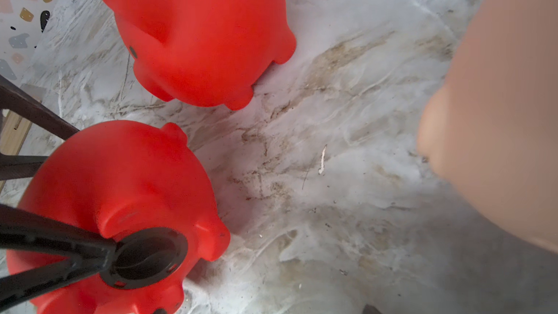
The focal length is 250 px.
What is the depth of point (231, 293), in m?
0.171
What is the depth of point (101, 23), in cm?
37.2
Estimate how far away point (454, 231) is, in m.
0.126
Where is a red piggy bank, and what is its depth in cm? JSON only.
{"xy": [200, 16], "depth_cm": 13.2}
